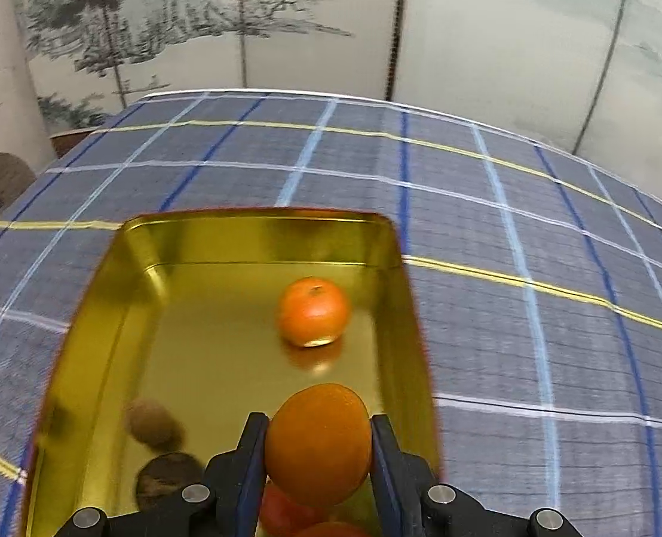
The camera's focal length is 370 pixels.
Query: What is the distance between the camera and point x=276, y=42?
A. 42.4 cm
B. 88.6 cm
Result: B
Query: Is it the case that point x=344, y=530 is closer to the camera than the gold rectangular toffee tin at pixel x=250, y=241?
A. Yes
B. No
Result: A
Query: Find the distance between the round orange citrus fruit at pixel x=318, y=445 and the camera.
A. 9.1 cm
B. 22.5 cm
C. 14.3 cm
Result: A
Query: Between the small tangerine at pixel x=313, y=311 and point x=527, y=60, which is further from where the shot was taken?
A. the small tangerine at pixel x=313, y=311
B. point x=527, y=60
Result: B
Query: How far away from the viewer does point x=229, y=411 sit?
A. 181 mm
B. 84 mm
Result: A
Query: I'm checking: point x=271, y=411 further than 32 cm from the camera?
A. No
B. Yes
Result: A
